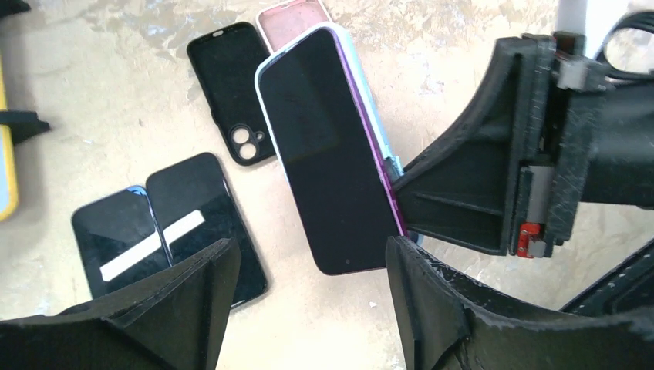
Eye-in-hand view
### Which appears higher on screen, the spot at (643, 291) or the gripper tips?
The gripper tips.

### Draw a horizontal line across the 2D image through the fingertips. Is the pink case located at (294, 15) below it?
No.

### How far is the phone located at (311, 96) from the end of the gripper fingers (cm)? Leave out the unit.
9.7

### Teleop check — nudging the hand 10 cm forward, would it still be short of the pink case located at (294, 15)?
Yes.

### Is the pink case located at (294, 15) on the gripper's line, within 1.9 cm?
No.

